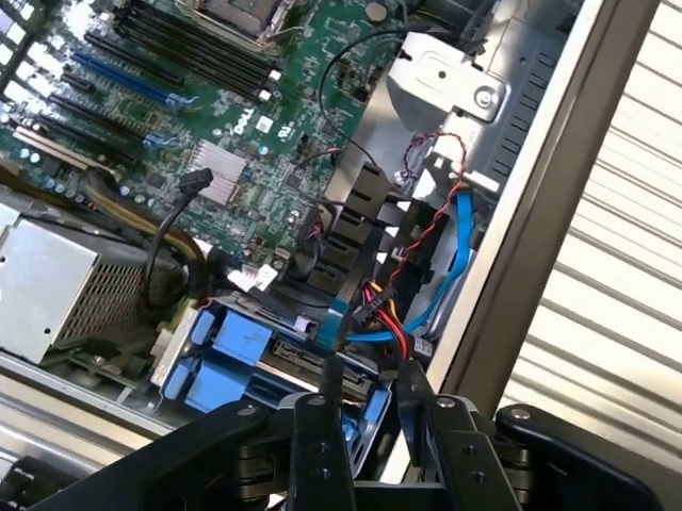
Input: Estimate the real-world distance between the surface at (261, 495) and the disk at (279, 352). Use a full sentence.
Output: The real-world distance between the surface at (261, 495) and the disk at (279, 352) is approximately 5.5 inches.
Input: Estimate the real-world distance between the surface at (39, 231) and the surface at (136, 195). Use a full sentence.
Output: The real-world distance between the surface at (39, 231) and the surface at (136, 195) is approximately 6.1 inches.
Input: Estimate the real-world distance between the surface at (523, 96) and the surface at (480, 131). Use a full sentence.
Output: The real-world distance between the surface at (523, 96) and the surface at (480, 131) is approximately 1.8 inches.
